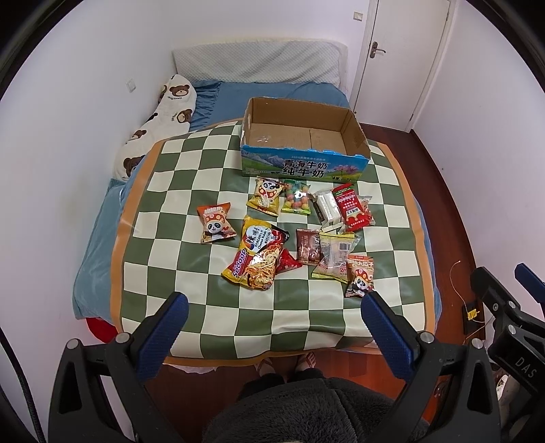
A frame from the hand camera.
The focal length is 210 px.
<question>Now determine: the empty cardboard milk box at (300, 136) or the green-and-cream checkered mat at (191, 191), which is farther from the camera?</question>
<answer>The empty cardboard milk box</answer>
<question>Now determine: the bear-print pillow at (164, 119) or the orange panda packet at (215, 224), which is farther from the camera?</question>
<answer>The bear-print pillow</answer>
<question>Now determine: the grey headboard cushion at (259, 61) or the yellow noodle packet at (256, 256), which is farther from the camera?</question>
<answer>The grey headboard cushion</answer>
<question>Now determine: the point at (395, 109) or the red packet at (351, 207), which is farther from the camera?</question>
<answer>The point at (395, 109)</answer>
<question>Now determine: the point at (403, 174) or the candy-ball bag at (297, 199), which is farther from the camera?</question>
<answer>The point at (403, 174)</answer>
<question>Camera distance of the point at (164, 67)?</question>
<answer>Approx. 1195 millimeters</answer>
